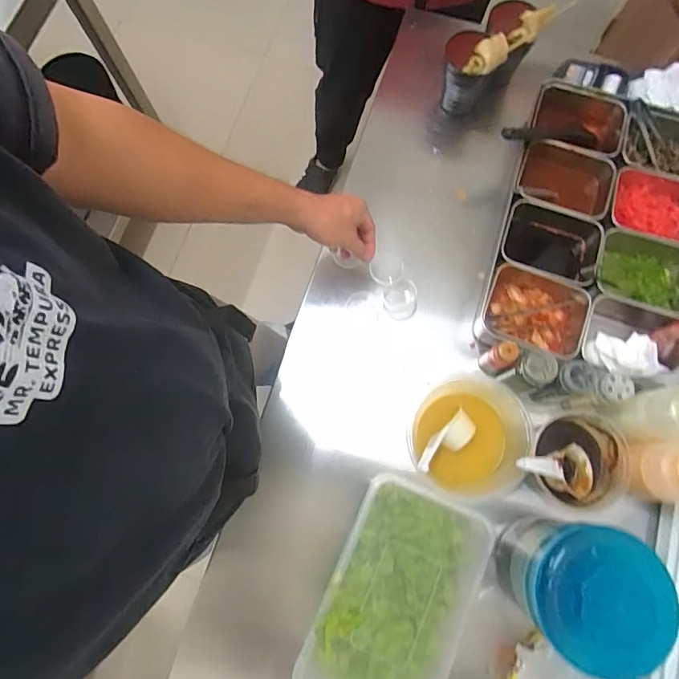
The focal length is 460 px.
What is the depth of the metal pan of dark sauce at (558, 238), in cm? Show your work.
Endpoints: (506, 228), (597, 257)
Actual size ~ 14.1 cm
Apparent size = sqrt((597 - 506)**2 + (257 - 228)**2) = 96 px
Distance from the camera = focal length * actual size / apparent size = 460 * 14.1 / 96 = 67.6 cm
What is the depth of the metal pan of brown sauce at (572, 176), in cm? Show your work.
Endpoints: (520, 162), (611, 192)
Actual size ~ 14.7 cm
Apparent size = sqrt((611 - 520)**2 + (192 - 162)**2) = 96 px
Distance from the camera = focal length * actual size / apparent size = 460 * 14.7 / 96 = 70.4 cm
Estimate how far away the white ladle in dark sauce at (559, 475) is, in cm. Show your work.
Endpoints: (521, 458), (587, 496)
Actual size ~ 9.3 cm
Apparent size = sqrt((587 - 521)**2 + (496 - 458)**2) = 76 px
Distance from the camera = focal length * actual size / apparent size = 460 * 9.3 / 76 = 56.3 cm
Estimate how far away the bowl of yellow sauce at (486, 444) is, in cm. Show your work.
Endpoints: (477, 373), (478, 500)
Actual size ~ 16.1 cm
Apparent size = sqrt((478 - 477)**2 + (500 - 373)**2) = 127 px
Distance from the camera = focal length * actual size / apparent size = 460 * 16.1 / 127 = 58.3 cm
